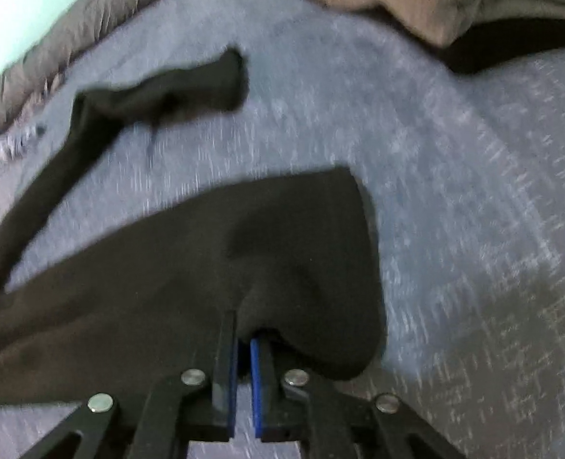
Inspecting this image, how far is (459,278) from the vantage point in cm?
12.0

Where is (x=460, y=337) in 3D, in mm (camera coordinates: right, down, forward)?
(81, 46, 108)

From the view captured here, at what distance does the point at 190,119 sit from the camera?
0.27 m

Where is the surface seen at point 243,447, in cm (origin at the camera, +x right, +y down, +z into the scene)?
(-1.6, 10.7, 11.6)

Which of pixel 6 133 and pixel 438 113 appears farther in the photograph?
pixel 6 133

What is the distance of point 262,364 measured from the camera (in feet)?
0.28

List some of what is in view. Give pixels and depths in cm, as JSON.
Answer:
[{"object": "dark rolled duvet", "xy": [59, 43], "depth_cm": 61.1}]

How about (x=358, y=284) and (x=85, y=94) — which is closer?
(x=358, y=284)

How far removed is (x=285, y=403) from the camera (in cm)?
7.2

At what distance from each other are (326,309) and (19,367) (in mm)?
294

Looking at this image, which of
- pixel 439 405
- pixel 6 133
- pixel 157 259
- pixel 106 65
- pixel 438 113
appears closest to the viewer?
pixel 439 405

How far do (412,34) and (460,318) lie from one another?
0.21 meters

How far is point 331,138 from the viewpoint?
7.42 inches

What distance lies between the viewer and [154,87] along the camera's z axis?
0.790ft

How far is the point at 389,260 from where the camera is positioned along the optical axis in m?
0.14

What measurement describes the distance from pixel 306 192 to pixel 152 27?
24.57 inches

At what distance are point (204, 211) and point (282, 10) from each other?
31.8 centimetres

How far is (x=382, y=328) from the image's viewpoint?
12.4 centimetres
